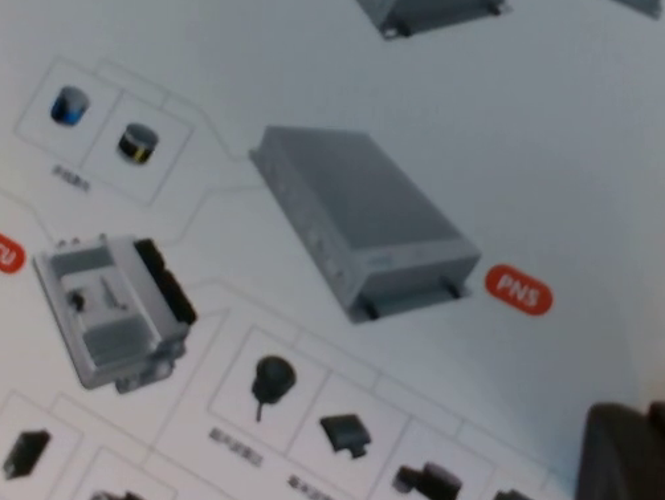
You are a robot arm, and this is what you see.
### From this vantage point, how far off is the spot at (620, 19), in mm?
143 millimeters.

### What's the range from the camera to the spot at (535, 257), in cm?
13.7 centimeters.

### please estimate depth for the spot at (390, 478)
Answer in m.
0.133 meters.

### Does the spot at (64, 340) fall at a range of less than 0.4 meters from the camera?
Yes.

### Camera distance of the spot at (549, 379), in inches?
5.2 inches.

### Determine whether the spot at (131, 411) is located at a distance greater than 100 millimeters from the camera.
Yes.

